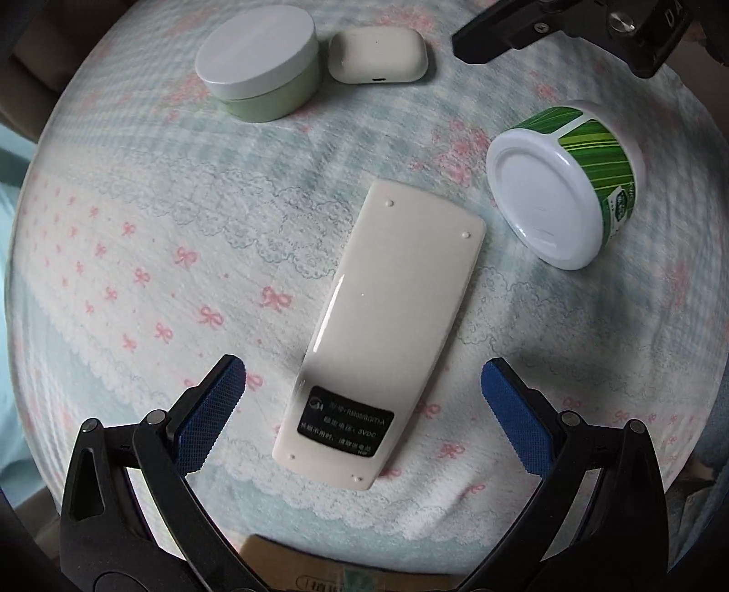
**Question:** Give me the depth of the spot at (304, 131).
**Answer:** 12.9 cm

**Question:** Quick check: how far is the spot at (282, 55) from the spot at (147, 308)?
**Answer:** 15.5 cm

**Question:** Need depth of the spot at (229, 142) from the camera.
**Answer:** 13.0 cm

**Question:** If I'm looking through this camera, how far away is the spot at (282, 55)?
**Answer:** 9.4 cm

